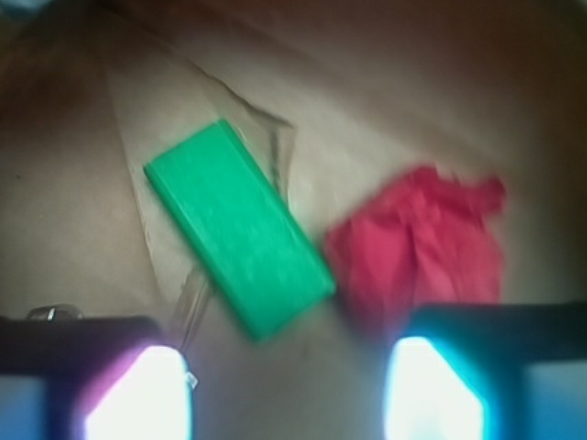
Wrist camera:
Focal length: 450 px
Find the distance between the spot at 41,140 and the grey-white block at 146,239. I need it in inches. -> I don't see any grey-white block in this image.
